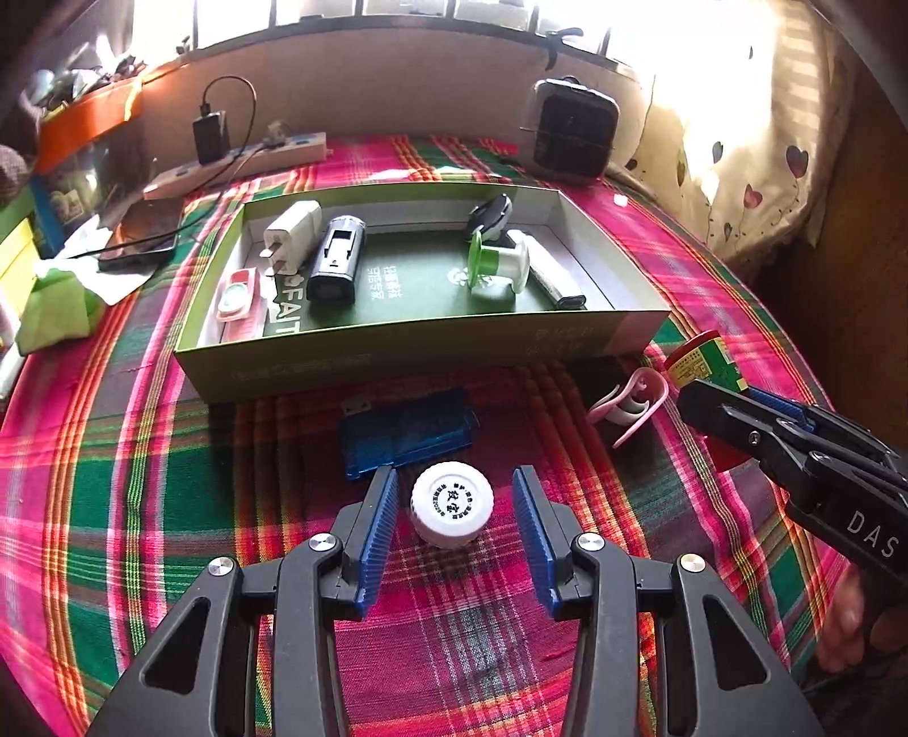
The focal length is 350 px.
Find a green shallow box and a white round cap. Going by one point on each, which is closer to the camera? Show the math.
Green shallow box: at (408, 216), depth ~ 23.1 cm
White round cap: at (452, 500), depth ~ 10.8 cm
Compare the depths: 10.8 < 23.1
Answer: white round cap
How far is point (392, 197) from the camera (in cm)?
21.8
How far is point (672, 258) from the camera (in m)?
0.290
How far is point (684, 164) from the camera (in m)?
0.433
